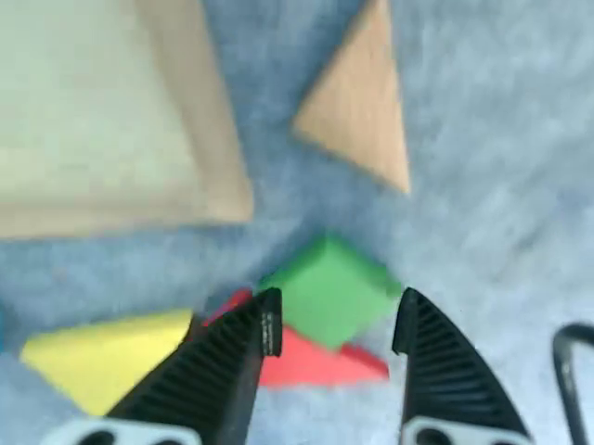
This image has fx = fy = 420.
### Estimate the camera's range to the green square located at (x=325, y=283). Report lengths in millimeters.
126mm.

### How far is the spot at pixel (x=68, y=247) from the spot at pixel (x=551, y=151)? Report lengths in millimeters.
138mm.

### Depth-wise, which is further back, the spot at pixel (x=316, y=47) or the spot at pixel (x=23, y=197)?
The spot at pixel (x=23, y=197).

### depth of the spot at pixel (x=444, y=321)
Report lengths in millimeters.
108mm.

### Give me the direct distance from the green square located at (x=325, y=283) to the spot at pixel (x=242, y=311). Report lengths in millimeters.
28mm.

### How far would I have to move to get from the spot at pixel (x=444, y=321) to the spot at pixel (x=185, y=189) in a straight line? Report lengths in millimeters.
76mm.

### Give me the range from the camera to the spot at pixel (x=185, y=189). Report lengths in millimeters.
113mm.

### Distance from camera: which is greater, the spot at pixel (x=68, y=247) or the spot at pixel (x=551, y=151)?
The spot at pixel (x=68, y=247).

